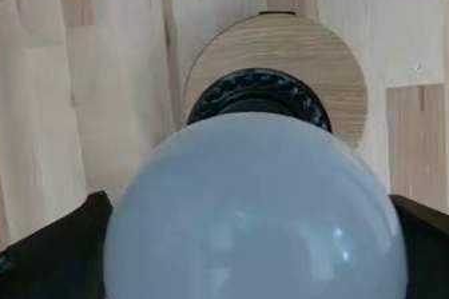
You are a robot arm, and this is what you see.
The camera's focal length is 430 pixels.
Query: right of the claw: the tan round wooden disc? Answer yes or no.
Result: Yes
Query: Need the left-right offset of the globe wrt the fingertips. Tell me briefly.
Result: Best guess: 0.3 centimeters to the left.
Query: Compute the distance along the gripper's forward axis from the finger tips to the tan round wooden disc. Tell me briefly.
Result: Approximately 21.9 centimeters.
